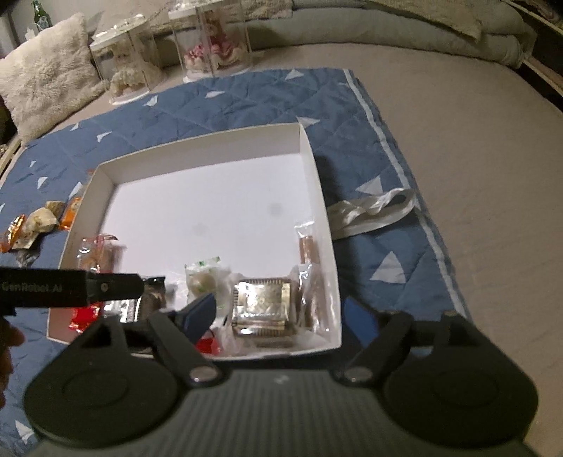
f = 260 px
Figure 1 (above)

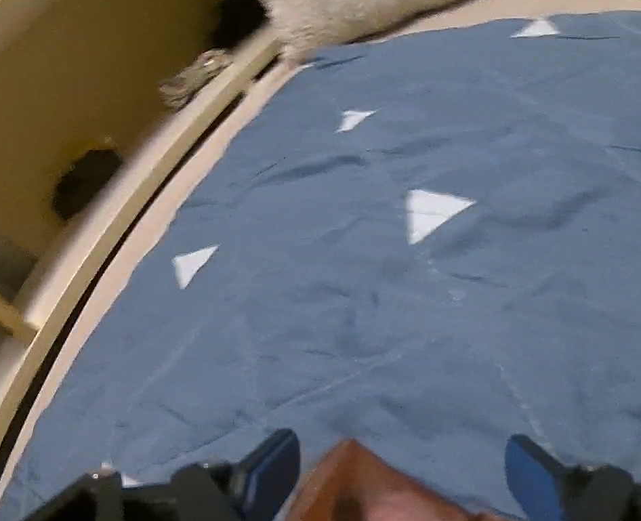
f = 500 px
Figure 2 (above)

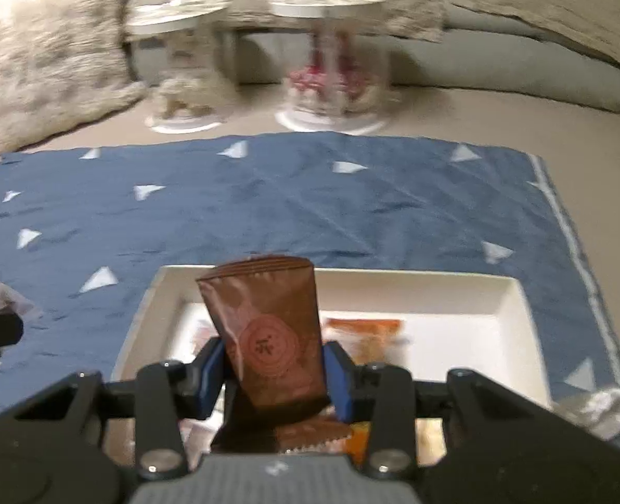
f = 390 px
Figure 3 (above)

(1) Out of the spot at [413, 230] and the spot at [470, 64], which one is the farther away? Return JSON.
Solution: {"answer": "spot at [470, 64]"}
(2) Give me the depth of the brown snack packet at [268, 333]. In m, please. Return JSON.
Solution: {"answer_m": 0.126}
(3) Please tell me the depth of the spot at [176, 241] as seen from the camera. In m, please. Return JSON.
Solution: {"answer_m": 0.423}
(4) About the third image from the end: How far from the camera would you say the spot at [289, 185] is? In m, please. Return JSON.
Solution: {"answer_m": 0.331}
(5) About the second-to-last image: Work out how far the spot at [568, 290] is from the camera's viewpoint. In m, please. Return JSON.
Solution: {"answer_m": 0.190}
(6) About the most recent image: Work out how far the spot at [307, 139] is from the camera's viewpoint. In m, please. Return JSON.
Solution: {"answer_m": 0.547}
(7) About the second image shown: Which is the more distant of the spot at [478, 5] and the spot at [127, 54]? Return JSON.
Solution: {"answer": "spot at [127, 54]"}
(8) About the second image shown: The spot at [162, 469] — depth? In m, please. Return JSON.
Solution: {"answer_m": 0.240}
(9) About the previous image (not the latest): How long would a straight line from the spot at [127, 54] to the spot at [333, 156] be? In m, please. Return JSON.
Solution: {"answer_m": 0.551}
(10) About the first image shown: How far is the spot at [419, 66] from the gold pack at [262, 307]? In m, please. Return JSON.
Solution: {"answer_m": 0.799}
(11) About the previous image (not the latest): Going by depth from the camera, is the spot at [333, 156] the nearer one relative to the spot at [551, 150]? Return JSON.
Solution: {"answer": false}
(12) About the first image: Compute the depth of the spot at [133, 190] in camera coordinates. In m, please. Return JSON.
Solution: {"answer_m": 0.358}
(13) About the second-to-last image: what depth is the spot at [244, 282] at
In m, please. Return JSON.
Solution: {"answer_m": 0.304}
